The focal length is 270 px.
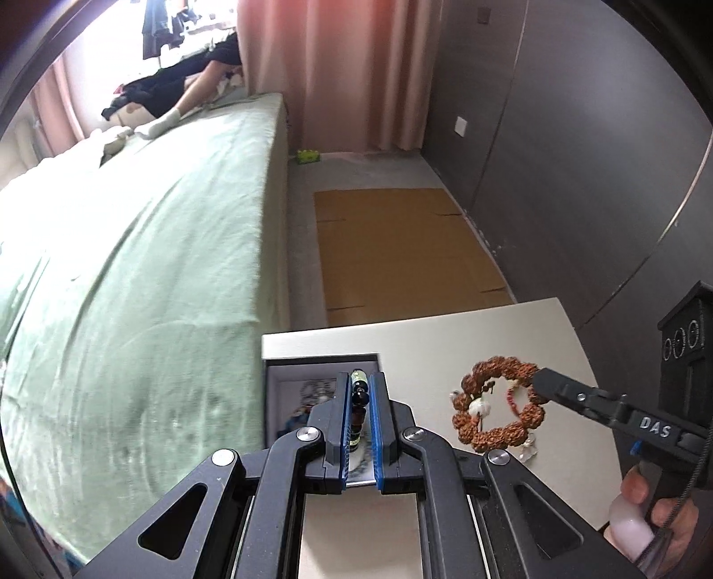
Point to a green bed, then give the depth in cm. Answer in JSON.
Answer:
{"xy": [134, 267], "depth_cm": 36.1}

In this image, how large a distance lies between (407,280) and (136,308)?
803mm

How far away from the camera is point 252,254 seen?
1.296 feet

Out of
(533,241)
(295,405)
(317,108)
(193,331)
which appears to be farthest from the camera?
(317,108)

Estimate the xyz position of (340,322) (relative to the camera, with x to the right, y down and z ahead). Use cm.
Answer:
(-5.5, 3.9, 83.7)

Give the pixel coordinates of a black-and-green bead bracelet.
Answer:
(359,394)

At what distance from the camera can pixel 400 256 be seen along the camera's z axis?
99.6 centimetres

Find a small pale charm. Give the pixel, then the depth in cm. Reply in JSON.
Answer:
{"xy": [528, 450], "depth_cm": 23.9}

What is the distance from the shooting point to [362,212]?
1.138 m

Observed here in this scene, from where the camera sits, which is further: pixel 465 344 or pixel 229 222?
pixel 229 222

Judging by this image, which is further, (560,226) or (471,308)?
(471,308)

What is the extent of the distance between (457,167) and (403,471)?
1.392 m

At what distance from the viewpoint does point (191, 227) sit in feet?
1.377

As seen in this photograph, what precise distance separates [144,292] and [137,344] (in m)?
0.096

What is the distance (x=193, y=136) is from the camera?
71.8 cm

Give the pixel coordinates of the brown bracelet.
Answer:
(495,410)

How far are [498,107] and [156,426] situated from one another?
4.228 feet

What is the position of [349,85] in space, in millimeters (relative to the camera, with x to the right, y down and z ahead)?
(-48, -1117, 1035)

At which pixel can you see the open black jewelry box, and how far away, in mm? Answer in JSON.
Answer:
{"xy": [285, 401], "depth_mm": 264}

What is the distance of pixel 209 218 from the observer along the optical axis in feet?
1.426

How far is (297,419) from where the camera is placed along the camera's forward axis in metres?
0.244

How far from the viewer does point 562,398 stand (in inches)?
5.47
